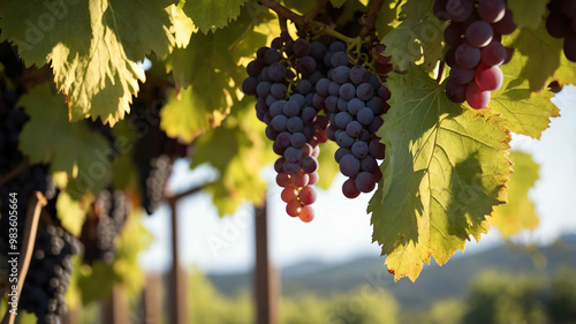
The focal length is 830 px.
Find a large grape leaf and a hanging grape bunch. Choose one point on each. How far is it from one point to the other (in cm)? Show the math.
Large grape leaf: at (436, 173), depth ≈ 66.1 cm
Hanging grape bunch: at (290, 115), depth ≈ 71.3 cm
Difference across the image ≈ 12.5 cm
Depth difference = 71.3 - 66.1 = 5.2 cm
Straight-line distance = √(difference across the image² + depth difference²) = √(12.5² + 5.2²) = 13.5 cm
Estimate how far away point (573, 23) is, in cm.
58.4
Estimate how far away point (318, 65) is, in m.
0.737
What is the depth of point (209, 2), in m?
0.703
